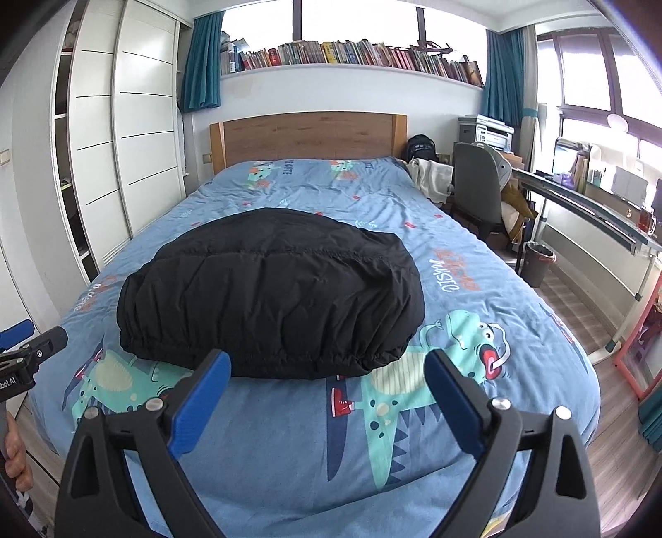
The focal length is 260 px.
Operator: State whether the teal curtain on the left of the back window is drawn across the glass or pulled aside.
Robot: Pulled aside
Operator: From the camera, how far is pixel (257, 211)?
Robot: About 0.510 m
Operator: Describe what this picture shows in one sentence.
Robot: A gripper with blue-padded fingers faces a bed with blue cartoon-print bedding and a bulky black quilted item on top, in a bedroom with a white wardrobe, a row of books under the windows and a desk with a grey chair.
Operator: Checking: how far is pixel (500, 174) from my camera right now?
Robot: About 1.087 m
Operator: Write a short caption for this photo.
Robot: Black quilted bundle on a blue bed
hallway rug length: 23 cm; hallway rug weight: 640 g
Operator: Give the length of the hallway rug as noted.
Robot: 23 cm
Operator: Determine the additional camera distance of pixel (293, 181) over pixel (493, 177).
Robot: About 0.385 m
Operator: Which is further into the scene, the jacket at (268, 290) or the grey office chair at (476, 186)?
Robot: The grey office chair
